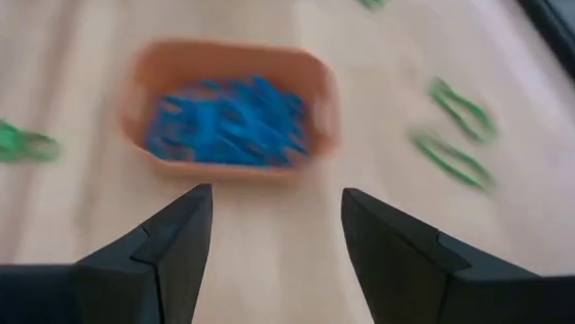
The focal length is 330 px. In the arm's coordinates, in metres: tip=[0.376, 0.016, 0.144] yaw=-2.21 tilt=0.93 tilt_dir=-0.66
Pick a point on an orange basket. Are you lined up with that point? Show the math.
Orange basket: at (179, 61)
Spot straight below the gripper: (258, 281)
Error right in the picture ≈ -0.068 m
Error up in the picture ≈ 0.163 m
Picture right, in the arm's axes = (cos(yaw), sin(yaw)) = (cos(-2.21), sin(-2.21)) = (-0.597, -0.803)
Picture up, in the arm's axes = (-sin(yaw), cos(yaw)) = (0.803, -0.597)
Move = error right * picture right + error up * picture up = -0.068 * (-0.597, -0.803) + 0.163 * (0.803, -0.597) = (0.171, -0.043) m
Goal = tip + move = (0.376, 0.016) + (0.171, -0.043) = (0.547, -0.027) m
Length of the move = sqrt(0.171^2 + (-0.043)^2) = 0.176 m
Lined up (within 0.02 m)? 0.176 >= 0.02, so no
